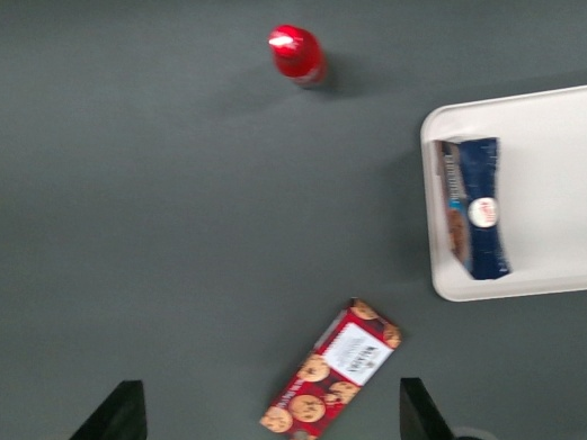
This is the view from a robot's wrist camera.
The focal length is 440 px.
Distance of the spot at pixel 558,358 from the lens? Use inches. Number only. 23.0
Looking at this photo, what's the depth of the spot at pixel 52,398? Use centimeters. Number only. 66.8
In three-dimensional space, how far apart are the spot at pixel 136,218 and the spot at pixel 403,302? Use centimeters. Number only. 38.2
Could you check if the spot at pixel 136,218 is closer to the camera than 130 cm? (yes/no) Yes.
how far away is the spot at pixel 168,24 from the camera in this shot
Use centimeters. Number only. 54.9
